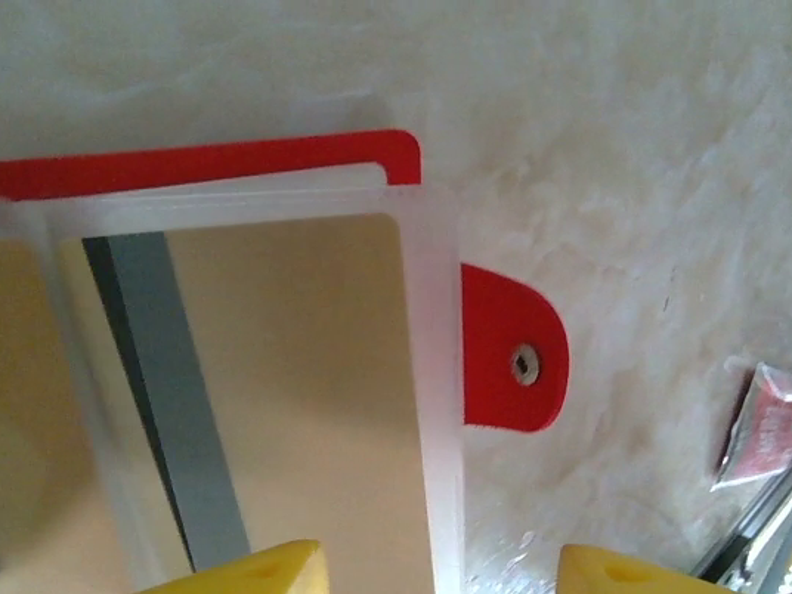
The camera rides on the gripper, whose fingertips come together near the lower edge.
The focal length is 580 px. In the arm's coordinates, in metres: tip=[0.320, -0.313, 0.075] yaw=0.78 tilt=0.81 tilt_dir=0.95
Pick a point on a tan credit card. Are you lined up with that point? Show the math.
Tan credit card: at (293, 412)
Spot straight below the gripper: (327, 496)
Offset right in the picture ≈ -0.004 m
Offset up in the picture ≈ 0.018 m
Picture right, in the arm's axes = (cos(yaw), sin(yaw)) = (cos(0.78), sin(0.78)) = (0.711, 0.703)
Picture up, in the arm's axes = (-sin(yaw), cos(yaw)) = (-0.703, 0.711)
Move = offset right · picture right + offset up · picture up = -0.004 · (0.711, 0.703) + 0.018 · (-0.703, 0.711) = (-0.015, 0.010) m
Goal = tip + move = (0.320, -0.313) + (-0.015, 0.010) = (0.305, -0.303) m
Distance to move = √((-0.015)² + 0.010²) = 0.018 m
Lined up (within 0.02 m)? 0.018 < 0.02, so yes
